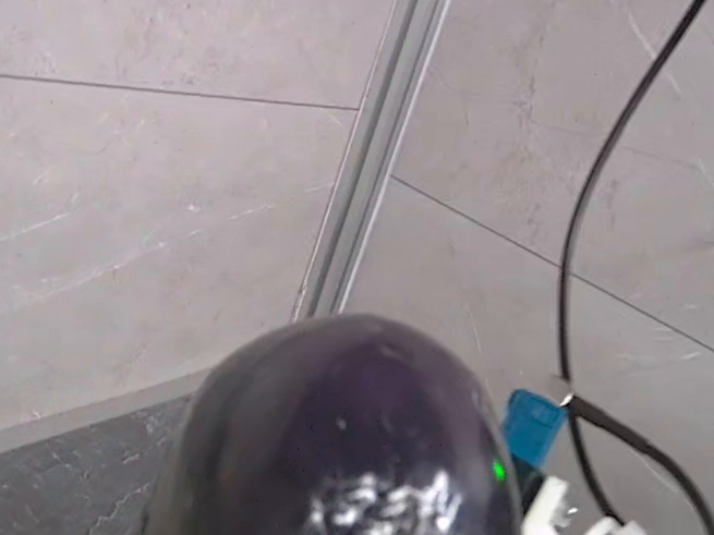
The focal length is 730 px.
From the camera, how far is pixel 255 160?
602mm

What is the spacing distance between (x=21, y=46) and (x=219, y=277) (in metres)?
0.264

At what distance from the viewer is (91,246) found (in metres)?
0.502

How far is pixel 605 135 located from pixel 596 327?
0.480 ft

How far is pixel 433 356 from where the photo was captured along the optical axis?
0.077 metres

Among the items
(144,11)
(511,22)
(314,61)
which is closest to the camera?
(144,11)

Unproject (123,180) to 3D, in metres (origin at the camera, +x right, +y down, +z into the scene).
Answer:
(-0.162, -0.055, 0.501)

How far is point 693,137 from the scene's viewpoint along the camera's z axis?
58.0 cm

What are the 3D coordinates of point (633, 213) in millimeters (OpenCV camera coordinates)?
(218, -38, 608)

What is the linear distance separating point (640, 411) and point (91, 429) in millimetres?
438

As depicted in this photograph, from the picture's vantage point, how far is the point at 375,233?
74.1 cm

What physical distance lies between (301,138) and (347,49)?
80 mm

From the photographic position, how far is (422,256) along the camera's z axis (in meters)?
0.715

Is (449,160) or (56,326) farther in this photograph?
(449,160)

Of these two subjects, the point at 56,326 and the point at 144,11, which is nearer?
the point at 144,11

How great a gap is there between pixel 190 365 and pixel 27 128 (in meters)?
0.272

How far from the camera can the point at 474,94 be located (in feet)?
2.203

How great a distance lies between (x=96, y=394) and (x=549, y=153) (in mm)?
418

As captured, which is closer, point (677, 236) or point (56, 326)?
point (56, 326)

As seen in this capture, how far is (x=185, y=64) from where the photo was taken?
1.652 feet

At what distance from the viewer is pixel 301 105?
2.032 ft

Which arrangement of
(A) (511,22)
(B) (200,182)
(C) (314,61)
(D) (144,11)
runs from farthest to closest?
(A) (511,22) → (C) (314,61) → (B) (200,182) → (D) (144,11)

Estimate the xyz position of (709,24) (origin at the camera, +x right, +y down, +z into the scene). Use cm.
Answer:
(25.2, -16.2, 56.8)
